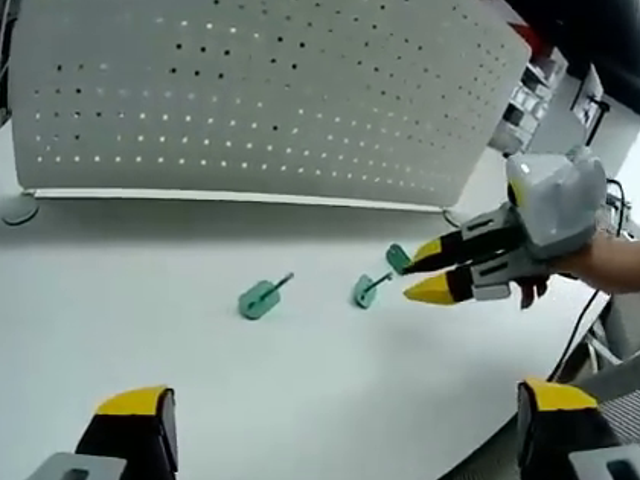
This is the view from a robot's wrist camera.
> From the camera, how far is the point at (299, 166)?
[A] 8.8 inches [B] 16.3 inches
B
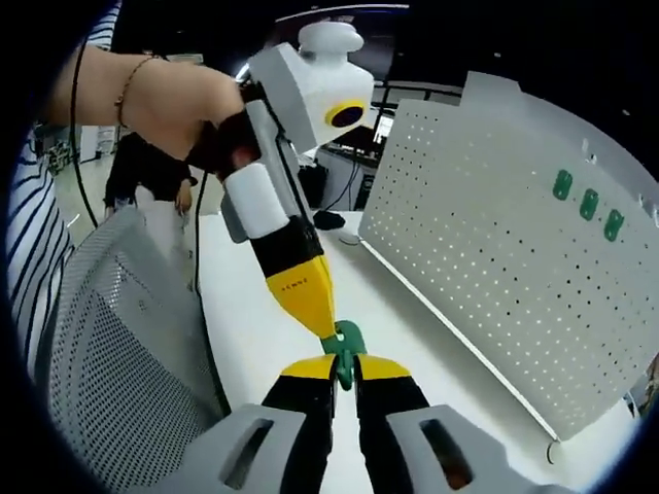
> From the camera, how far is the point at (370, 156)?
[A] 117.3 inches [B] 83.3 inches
A
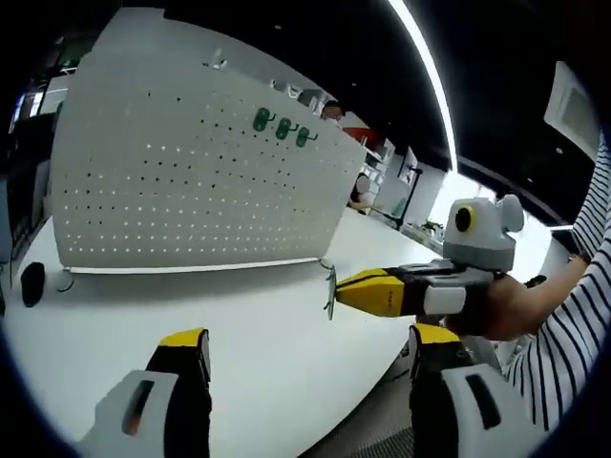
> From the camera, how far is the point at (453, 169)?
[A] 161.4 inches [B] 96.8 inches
A
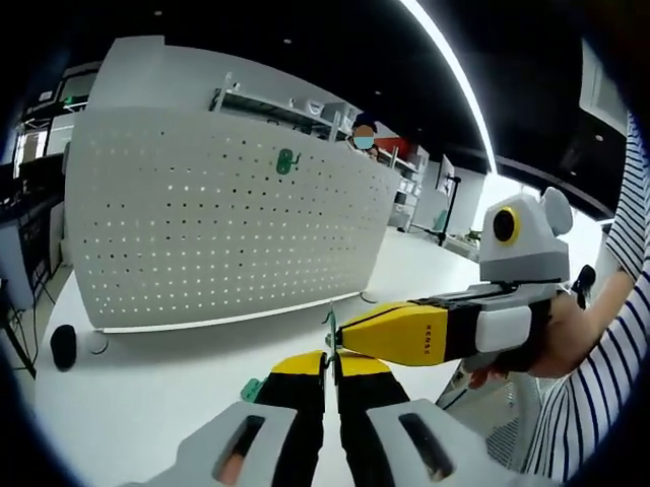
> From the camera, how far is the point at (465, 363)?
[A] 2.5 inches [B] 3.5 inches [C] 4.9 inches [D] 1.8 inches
B
